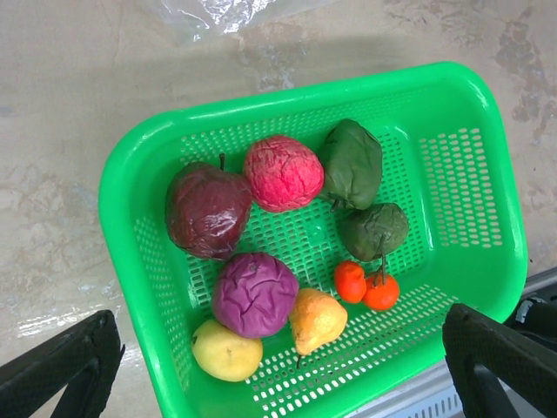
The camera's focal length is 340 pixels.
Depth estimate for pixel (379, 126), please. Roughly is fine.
0.40 m

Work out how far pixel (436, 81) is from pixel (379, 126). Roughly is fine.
0.09 m

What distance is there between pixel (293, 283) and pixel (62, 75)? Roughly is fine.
0.27 m

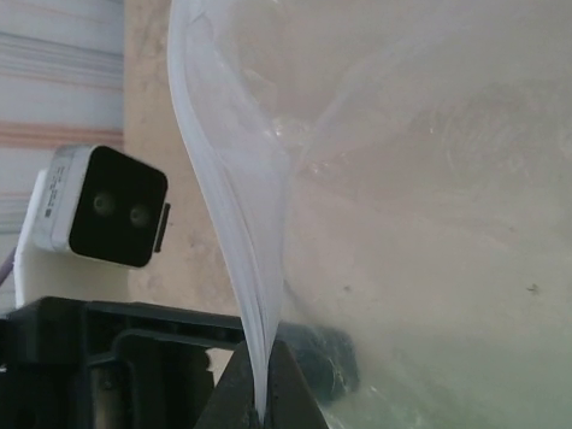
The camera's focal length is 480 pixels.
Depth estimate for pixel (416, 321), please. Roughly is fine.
0.29 m

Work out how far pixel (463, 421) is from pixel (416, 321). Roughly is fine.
0.06 m

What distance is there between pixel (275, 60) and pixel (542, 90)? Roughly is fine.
0.19 m

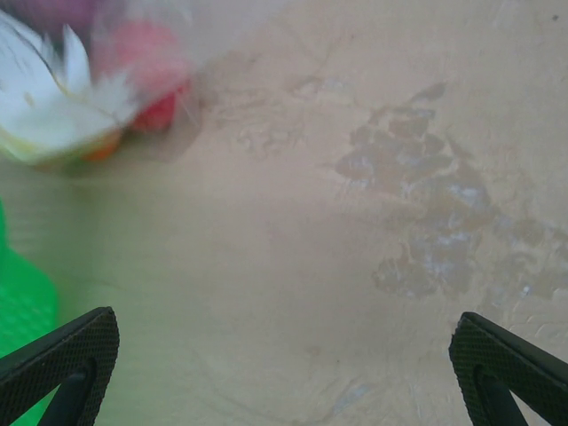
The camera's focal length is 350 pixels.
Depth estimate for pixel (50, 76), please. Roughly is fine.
0.16 m

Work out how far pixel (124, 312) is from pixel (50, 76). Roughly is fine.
0.14 m

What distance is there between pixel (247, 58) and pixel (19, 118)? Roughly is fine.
0.19 m

